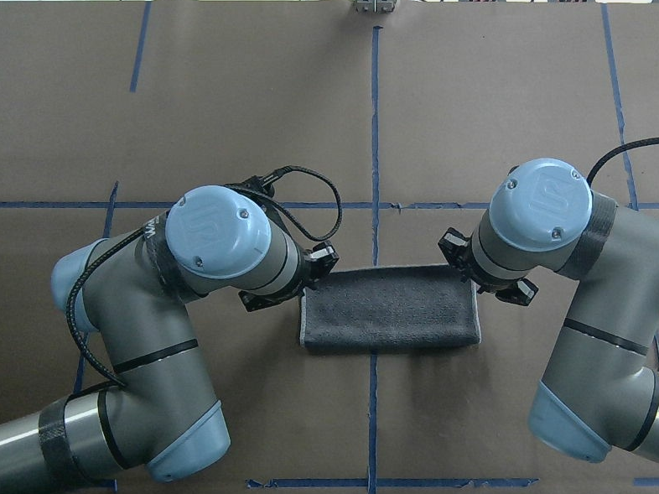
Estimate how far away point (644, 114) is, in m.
0.960
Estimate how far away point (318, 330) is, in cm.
81.2
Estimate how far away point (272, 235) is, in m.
0.531
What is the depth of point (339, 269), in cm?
85.5
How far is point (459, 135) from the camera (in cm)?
94.0
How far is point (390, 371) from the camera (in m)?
0.807
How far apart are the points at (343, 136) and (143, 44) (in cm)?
38.8
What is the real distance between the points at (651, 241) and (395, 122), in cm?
54.5
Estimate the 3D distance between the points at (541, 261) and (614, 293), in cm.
6.7
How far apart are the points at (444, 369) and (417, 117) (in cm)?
41.3
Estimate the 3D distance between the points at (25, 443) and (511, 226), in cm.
43.8
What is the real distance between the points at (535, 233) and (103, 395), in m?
0.392
